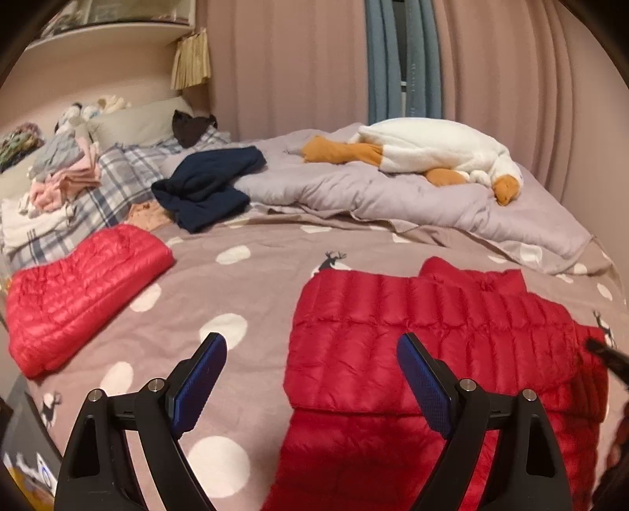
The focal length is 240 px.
Which is at a greater distance from the camera, the point at x=253, y=397 or the point at x=225, y=315? Answer: The point at x=225, y=315
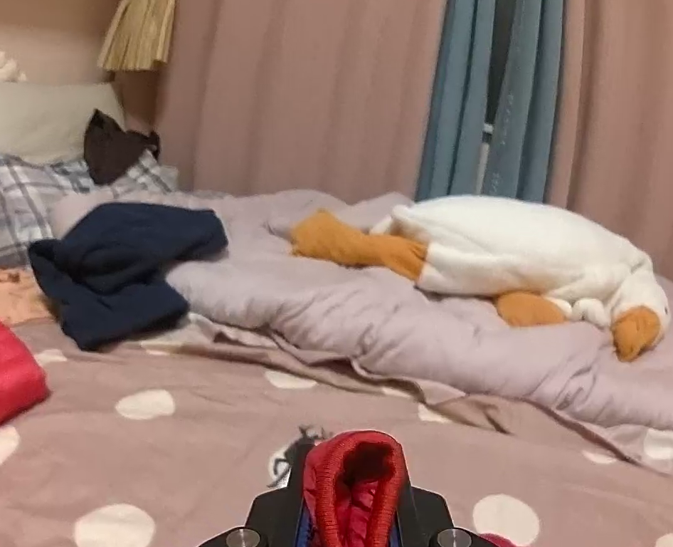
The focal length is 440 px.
Which is at a greater distance from the camera, the point at x=211, y=142 or the point at x=126, y=167? Answer: The point at x=211, y=142
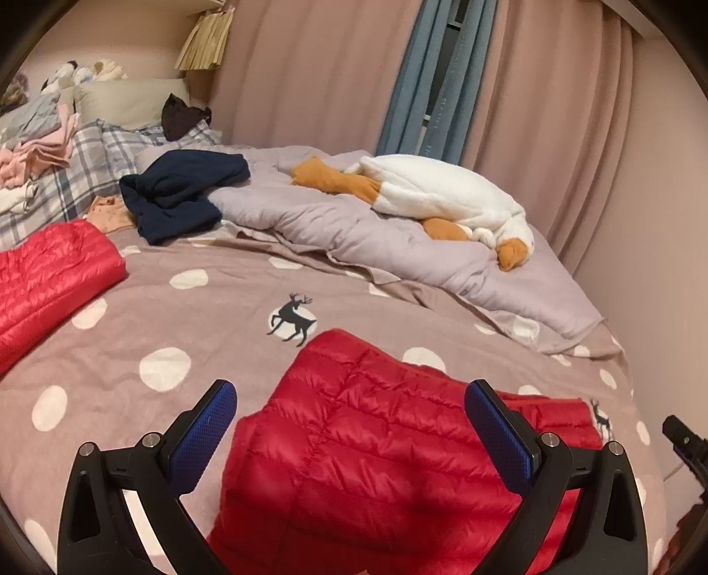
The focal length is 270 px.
Which is at a greater distance from the camera, the point at x=507, y=380 or the point at x=244, y=415? Answer: The point at x=507, y=380
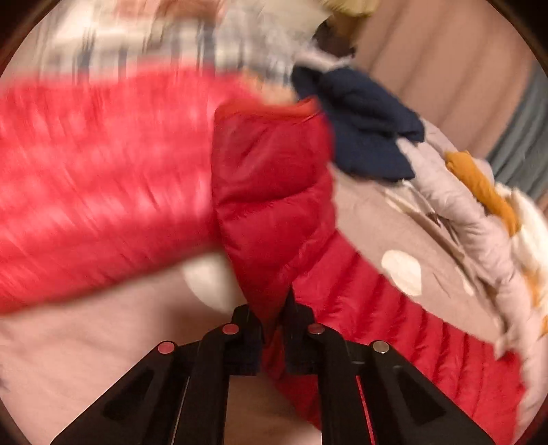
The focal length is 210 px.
Which is at a greater distance from the camera, the point at x=246, y=75 or the point at x=409, y=178? Answer: The point at x=246, y=75
